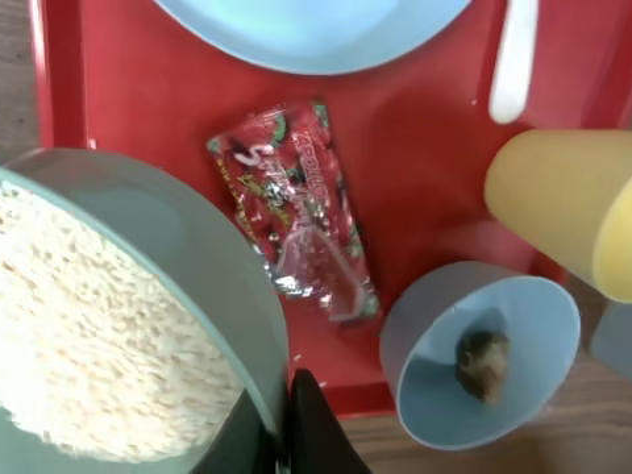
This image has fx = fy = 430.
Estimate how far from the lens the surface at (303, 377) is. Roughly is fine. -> 9 centimeters.
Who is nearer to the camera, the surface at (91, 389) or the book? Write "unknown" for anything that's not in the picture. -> unknown
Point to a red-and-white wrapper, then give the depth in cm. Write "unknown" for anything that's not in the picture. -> (299, 210), 21 centimeters
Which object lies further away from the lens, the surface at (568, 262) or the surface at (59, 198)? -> The surface at (568, 262).
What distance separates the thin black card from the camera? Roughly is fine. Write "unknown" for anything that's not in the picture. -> unknown
